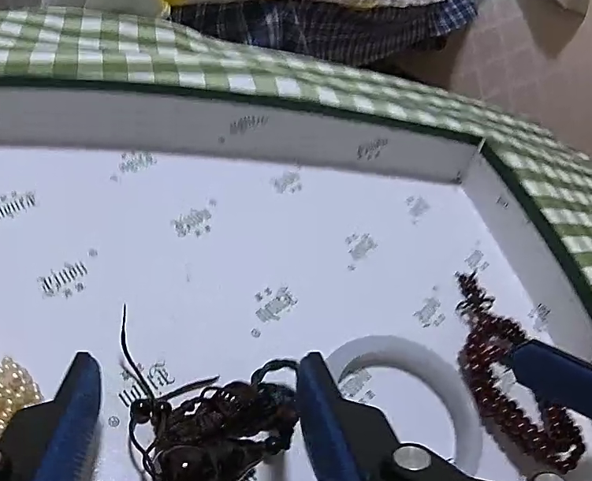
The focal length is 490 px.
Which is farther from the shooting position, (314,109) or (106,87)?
(314,109)

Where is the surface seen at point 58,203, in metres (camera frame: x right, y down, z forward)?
(-0.094, -0.015, 0.178)

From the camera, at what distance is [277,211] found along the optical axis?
220mm

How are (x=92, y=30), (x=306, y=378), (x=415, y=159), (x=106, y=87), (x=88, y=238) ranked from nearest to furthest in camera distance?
(x=306, y=378), (x=88, y=238), (x=106, y=87), (x=415, y=159), (x=92, y=30)

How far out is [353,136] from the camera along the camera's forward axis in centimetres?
25.3

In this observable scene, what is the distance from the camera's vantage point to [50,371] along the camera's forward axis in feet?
0.430

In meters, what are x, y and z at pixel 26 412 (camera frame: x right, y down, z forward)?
(-0.054, 0.036, 0.085)

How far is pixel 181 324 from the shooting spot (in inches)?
6.36

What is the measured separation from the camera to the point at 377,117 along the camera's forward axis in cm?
25.3

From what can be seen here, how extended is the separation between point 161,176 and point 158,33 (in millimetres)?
192

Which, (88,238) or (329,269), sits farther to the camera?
(329,269)

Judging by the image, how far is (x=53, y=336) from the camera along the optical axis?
0.456ft

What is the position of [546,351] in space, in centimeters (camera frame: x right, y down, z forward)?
(9.3, 3.9, 15.8)

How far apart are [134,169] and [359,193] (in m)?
0.114

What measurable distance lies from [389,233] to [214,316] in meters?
0.106

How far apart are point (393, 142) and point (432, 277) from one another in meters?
0.081

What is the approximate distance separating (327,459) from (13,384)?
8.1cm

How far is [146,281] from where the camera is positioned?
0.550ft

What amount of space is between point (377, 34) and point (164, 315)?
0.908 metres

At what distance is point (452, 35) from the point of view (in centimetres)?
155.5

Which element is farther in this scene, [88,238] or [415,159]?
[415,159]

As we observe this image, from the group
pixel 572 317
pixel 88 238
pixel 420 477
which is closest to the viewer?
pixel 420 477

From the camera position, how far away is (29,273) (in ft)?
0.496
